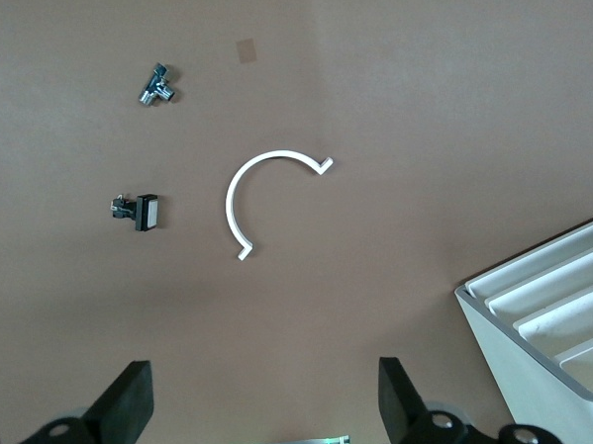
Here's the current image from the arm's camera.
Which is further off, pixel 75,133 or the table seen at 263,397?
the table seen at 263,397
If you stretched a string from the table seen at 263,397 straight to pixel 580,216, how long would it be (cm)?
58.7 cm
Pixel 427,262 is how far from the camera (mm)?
606 mm
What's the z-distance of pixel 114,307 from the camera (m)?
0.595 m
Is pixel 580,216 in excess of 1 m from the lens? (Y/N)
N
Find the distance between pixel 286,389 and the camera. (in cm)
63.9 cm
